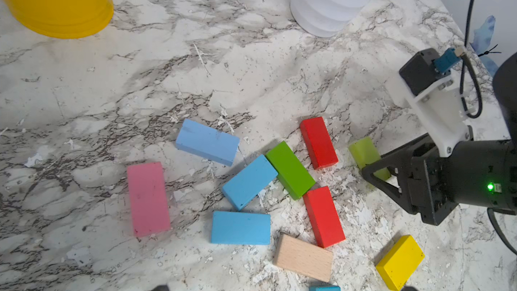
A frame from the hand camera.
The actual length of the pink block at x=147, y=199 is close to 60 mm.
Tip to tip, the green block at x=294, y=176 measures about 59 mm.
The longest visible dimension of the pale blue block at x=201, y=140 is 60 mm.
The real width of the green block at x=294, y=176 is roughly 31 mm.
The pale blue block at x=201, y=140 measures 31 mm across.
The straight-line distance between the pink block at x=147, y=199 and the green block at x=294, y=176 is 148 mm.
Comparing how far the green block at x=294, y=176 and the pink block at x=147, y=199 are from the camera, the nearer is the pink block.
